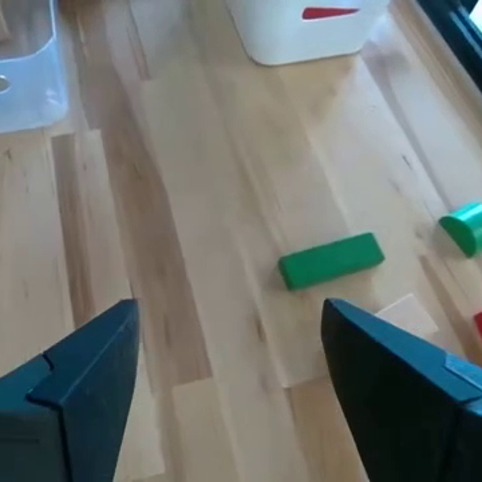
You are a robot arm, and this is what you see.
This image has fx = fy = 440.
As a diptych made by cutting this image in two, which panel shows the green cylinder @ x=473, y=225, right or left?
right
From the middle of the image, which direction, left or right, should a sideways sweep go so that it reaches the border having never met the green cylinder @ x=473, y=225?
left
